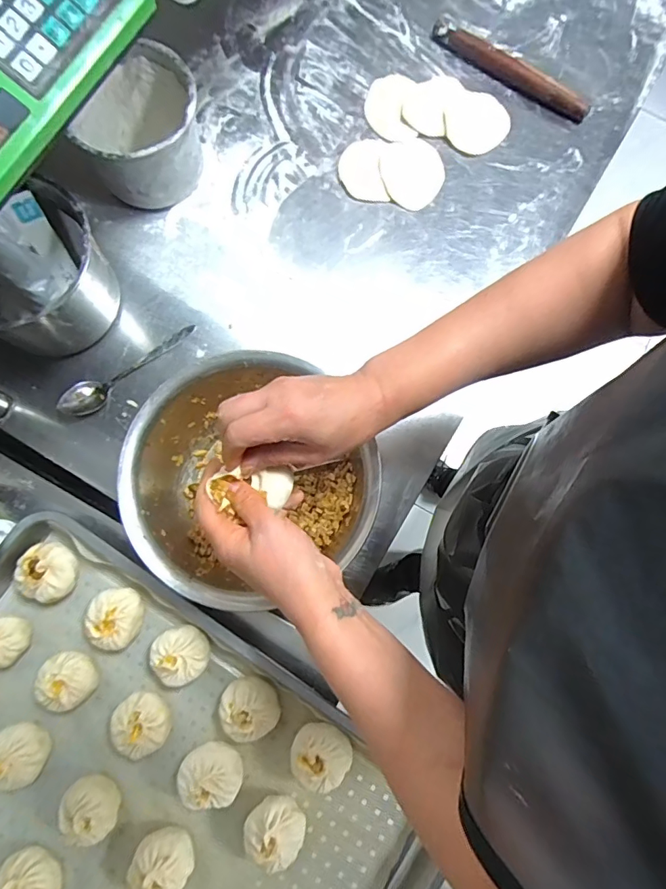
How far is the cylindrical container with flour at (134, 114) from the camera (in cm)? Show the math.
Endpoints: (194, 78), (104, 185)
Physical size: about 17.7 cm
Size in the image = sqrt((194 - 104)^2 + (185 - 78)^2) = 140 px
Focal length: about 480 px
Depth = focal length * physical size / size in the image = 480 * 17.7 / 140 = 60.7 cm
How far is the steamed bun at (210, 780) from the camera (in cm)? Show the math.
Endpoints: (210, 741), (210, 809)
Physical size: about 7.4 cm
Size in the image = 809 - 741 = 68 px
Depth = focal length * physical size / size in the image = 480 * 7.4 / 68 = 52.2 cm
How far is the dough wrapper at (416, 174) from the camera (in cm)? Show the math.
Endpoints: (414, 137), (414, 212)
Physical size: about 10.4 cm
Size in the image = 212 - 137 = 75 px
Depth = focal length * physical size / size in the image = 480 * 10.4 / 75 = 66.6 cm
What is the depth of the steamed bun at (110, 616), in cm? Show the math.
Endpoints: (114, 588), (113, 652)
Physical size: about 7.3 cm
Size in the image = sqrt((114 - 113)^2 + (652 - 588)^2) = 64 px
Depth = focal length * physical size / size in the image = 480 * 7.3 / 64 = 54.8 cm
